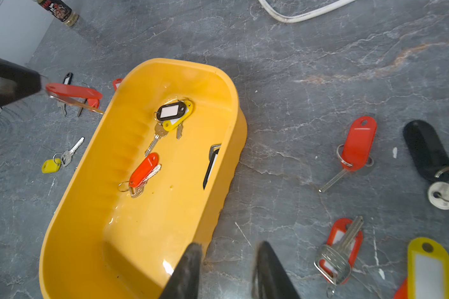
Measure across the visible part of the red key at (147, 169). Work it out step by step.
Real size ≈ 5.6 cm
Edge pixels: (130, 192), (158, 155)
Size in pixels = sqrt((158 - 130)^2 + (192 - 155)^2) = 46 px
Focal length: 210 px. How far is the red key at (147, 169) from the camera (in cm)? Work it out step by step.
Depth = focal length * real size / size in pixels = 210 * 5.6 / 46 = 25.6 cm
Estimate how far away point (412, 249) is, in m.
0.157
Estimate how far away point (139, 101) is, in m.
0.277
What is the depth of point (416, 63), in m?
0.199
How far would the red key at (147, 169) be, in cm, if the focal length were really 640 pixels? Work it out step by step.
Depth = focal length * real size / size in pixels = 640 * 5.6 / 46 = 77.9 cm
